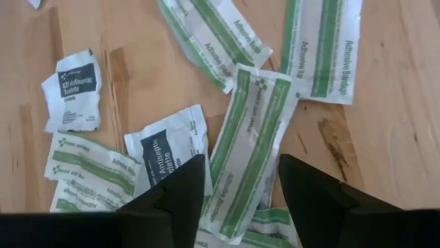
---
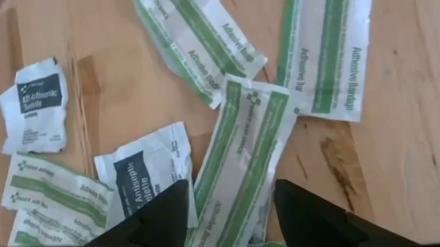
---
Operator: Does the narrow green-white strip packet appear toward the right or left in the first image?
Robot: right
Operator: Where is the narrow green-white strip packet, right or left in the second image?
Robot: right
